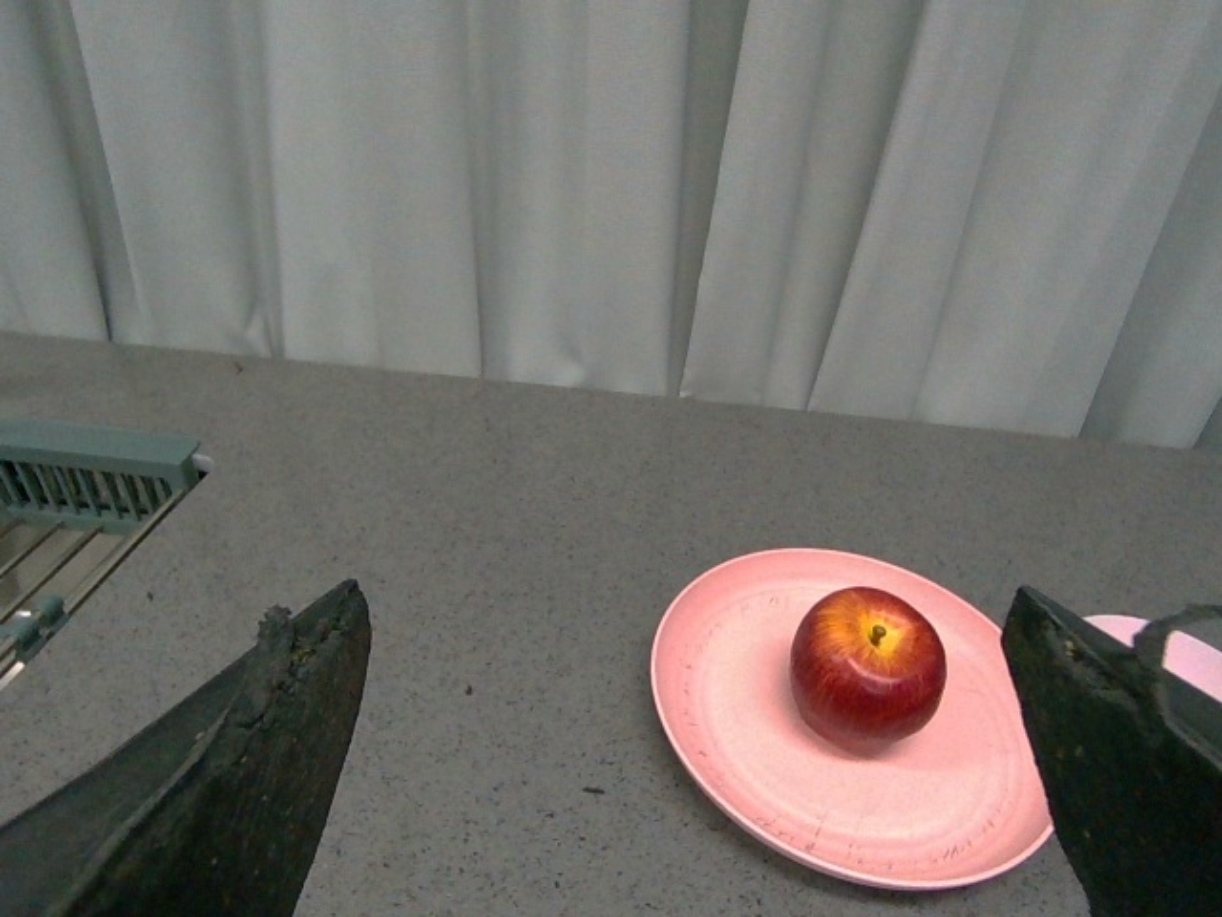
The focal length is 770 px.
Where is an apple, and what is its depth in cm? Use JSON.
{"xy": [867, 658], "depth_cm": 38.6}
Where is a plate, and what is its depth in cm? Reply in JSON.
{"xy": [948, 810], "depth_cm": 38.4}
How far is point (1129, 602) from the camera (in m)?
0.544
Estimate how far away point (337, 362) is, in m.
0.781
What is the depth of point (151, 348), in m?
0.787
